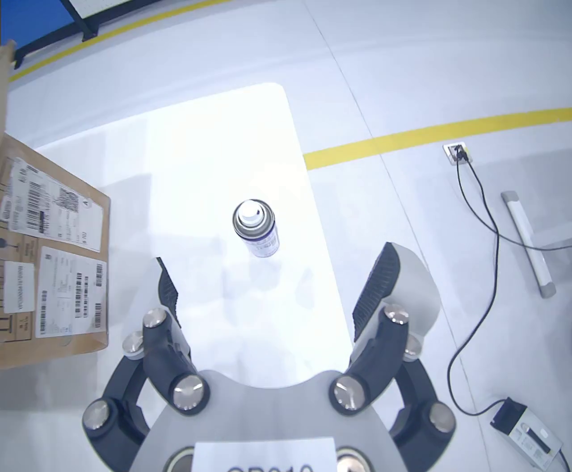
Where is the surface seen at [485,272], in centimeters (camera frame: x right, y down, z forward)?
(84.1, 13.7, 84.8)

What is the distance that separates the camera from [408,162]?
1.002 m

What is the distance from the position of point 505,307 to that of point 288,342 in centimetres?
104.0

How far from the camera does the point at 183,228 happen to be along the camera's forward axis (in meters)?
0.323

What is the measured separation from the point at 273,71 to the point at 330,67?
334 mm

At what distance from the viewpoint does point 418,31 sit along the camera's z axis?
1.252 meters

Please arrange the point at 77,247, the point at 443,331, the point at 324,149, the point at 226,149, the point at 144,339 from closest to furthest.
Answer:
the point at 144,339, the point at 77,247, the point at 226,149, the point at 443,331, the point at 324,149

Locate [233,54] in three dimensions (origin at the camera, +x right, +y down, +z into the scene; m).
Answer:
(-0.307, -1.161, 1.272)

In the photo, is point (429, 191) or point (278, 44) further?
point (278, 44)

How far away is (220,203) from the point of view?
329 millimetres

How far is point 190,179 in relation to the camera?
1.125 ft

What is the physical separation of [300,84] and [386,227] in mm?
928

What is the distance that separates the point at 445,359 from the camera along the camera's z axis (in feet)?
2.537

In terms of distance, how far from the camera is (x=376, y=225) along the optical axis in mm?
925

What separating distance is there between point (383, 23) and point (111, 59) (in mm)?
1872

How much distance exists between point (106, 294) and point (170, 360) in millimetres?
328

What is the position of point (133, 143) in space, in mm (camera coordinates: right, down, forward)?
(-264, -171, 368)

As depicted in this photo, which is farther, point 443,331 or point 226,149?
point 443,331

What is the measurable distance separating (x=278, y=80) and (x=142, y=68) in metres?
0.915

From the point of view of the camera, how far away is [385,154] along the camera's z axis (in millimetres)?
1017

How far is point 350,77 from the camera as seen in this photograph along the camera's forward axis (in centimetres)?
116.2

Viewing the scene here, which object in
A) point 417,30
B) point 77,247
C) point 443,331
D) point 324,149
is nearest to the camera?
point 77,247

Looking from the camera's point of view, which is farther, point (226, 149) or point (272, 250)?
point (226, 149)
